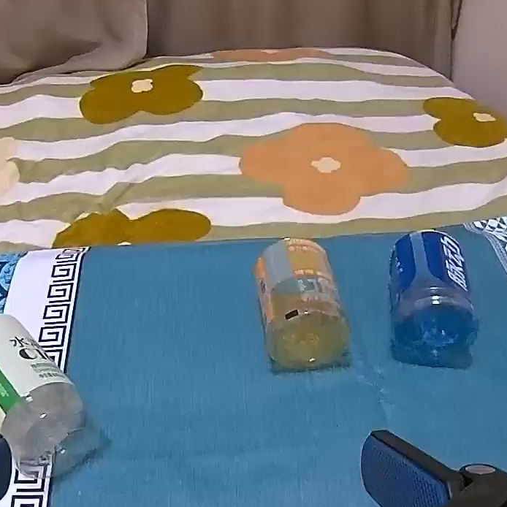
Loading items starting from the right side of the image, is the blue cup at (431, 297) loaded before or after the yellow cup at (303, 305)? Before.
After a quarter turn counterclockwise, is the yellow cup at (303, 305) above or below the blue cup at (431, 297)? Below.
